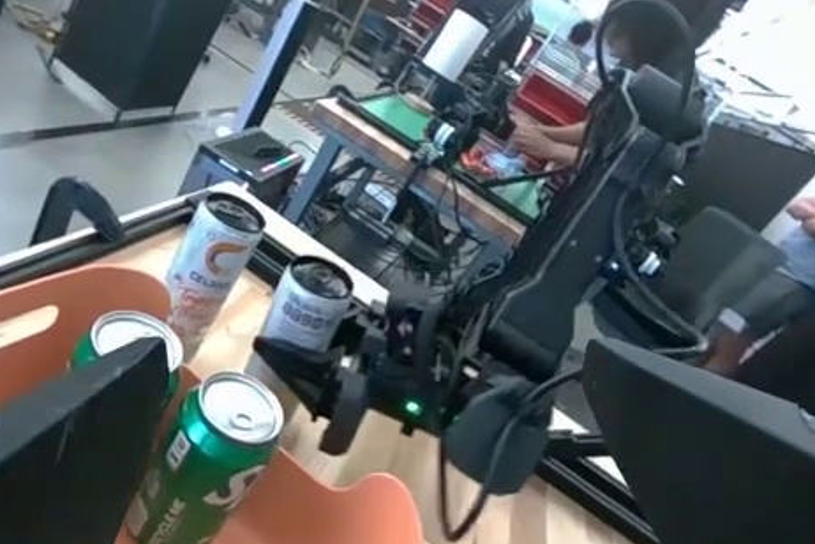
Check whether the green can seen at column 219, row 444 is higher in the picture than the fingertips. No.
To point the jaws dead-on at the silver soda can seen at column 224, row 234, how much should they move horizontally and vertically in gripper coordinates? You'd move 9.6 cm left and 7.6 cm down.
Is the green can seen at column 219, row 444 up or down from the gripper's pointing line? It's down.
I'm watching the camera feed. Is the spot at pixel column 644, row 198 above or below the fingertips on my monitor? The spot at pixel column 644, row 198 appears above the fingertips in the image.
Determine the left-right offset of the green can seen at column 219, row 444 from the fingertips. 7.4 cm left.
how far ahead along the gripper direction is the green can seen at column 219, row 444 17.0 cm ahead.
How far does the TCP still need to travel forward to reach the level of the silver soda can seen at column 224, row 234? 33.9 cm or so.
